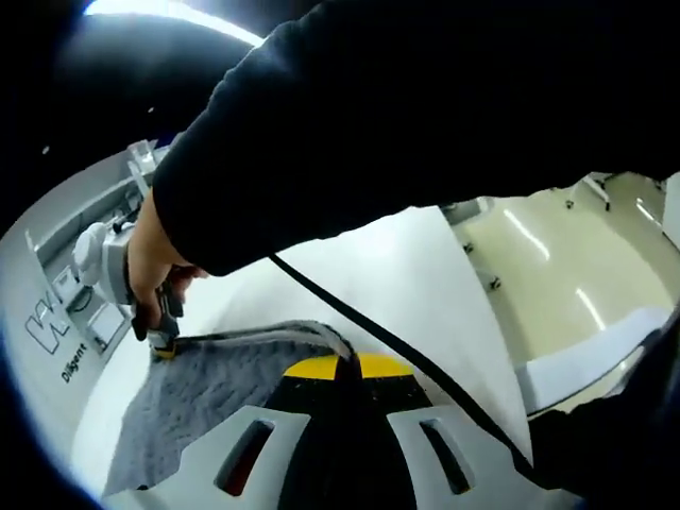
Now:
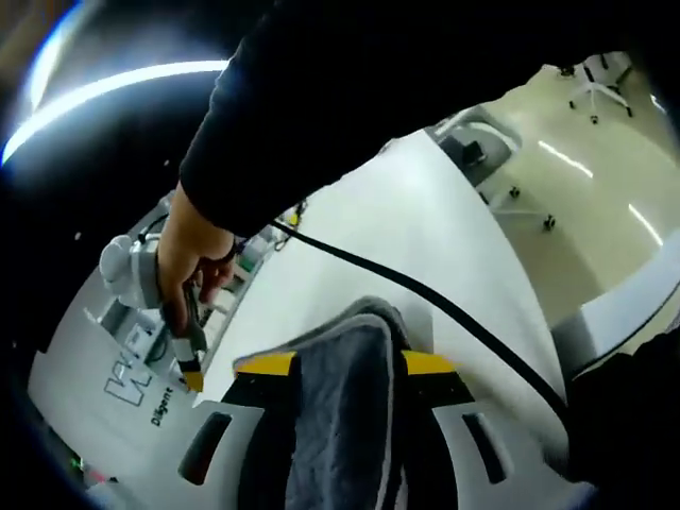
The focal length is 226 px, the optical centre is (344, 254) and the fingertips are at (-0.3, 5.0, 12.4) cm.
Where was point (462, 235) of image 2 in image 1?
[429, 272]
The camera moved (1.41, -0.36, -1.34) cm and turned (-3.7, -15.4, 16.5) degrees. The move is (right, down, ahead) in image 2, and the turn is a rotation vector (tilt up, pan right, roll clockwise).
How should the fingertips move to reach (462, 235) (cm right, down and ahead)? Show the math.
Match in image 1: (429, 272)
Lens distortion: too large to triangulate
Depth ≈ 15.6 cm
Right of the camera ≈ 9.1 cm
Down from the camera ≈ -1.4 cm
Offset = (right, down, depth) - fingertips = (9.1, -1.4, 15.6) - (-0.3, 5.0, 12.4) = (9.4, -6.4, 3.2) cm
Between the fingers? no
